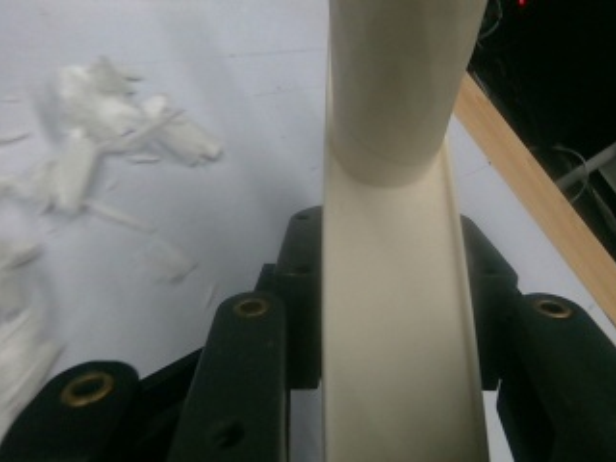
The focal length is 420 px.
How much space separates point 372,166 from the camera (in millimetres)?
89

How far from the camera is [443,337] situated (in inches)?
2.89

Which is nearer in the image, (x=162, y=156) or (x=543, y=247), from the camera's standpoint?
(x=162, y=156)

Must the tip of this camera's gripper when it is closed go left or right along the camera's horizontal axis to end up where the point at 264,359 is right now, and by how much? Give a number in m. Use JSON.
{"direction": "left", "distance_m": 0.025}

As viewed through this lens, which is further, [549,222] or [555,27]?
[555,27]

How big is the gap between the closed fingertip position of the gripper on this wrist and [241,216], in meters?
0.098

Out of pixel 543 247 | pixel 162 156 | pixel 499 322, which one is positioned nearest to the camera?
pixel 499 322

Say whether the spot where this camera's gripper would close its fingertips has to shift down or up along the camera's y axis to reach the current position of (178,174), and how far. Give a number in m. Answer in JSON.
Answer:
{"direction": "up", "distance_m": 0.032}

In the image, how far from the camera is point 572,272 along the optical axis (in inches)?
10.76

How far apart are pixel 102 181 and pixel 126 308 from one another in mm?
55

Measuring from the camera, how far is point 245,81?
0.781 ft

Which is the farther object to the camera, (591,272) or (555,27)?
(555,27)

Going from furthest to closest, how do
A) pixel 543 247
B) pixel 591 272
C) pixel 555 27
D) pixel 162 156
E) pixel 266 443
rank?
pixel 555 27, pixel 591 272, pixel 543 247, pixel 162 156, pixel 266 443

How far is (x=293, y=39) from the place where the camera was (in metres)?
0.274

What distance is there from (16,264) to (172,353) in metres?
0.060

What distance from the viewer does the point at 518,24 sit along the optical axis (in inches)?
57.49

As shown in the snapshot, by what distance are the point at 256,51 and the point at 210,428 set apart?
0.244 m

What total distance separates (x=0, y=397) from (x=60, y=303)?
3.2cm

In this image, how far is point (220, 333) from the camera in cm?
6.8

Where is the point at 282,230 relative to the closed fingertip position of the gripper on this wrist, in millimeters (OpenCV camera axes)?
(-30, -7, 89)

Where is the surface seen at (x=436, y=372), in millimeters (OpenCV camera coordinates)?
(22, 24, 71)

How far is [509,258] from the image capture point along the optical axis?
0.254 m

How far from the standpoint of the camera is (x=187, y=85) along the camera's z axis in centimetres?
22.1

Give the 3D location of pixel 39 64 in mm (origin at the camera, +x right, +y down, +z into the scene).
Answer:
(-117, -73, 193)

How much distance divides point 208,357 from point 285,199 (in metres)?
0.151

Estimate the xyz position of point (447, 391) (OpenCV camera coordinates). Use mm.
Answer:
(24, 27, 69)

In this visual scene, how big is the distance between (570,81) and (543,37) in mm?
197
